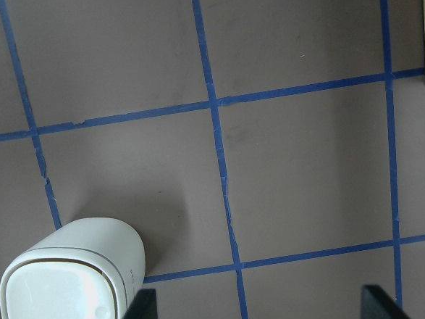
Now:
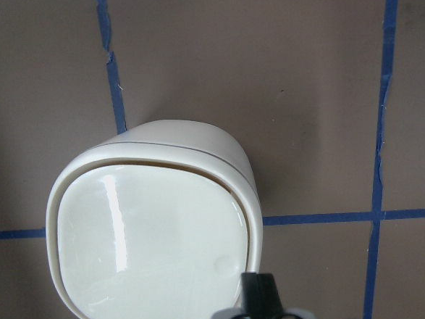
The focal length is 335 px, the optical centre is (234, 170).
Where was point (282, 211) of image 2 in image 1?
[173, 269]
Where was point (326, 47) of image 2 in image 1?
[182, 164]
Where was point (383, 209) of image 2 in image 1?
[241, 261]
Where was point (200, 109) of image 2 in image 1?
[108, 207]
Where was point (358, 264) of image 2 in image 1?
[232, 302]
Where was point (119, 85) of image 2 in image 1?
[54, 197]
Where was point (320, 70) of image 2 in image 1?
[181, 178]
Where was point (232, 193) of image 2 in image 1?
[100, 272]
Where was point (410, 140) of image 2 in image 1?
[248, 215]
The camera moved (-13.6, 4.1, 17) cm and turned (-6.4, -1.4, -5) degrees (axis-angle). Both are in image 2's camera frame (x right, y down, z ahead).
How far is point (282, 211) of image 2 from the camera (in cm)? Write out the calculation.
Same point in image 1: (173, 269)
Lens distortion: small
With the camera's turn undone = (173, 269) rotated by (6.4, 1.4, 5) degrees = (176, 224)
Parallax in x = 176 − 282 = -106 px
Pixels from centre = 176 − 234 = -58 px
Depth = (focal length × move right − pixels from centre × move ahead) ÷ parallax = (335 × (-13.6) − (-58) × 17) ÷ (-106) = (-4556 − (-986)) ÷ (-106) = -3570 ÷ (-106) = 33.7 cm
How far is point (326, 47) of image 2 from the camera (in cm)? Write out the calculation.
Same point in image 1: (182, 164)
Lens distortion: small
With the camera's turn undone = (182, 164) rotated by (6.4, 1.4, 5) degrees = (192, 122)
Parallax in x = 192 − 326 = -134 px
Pixels from centre = 192 − 234 = -42 px
Depth = (focal length × move right − pixels from centre × move ahead) ÷ parallax = (335 × (-13.6) − (-42) × 17) ÷ (-134) = (-4556 − (-714)) ÷ (-134) = -3842 ÷ (-134) = 28.7 cm
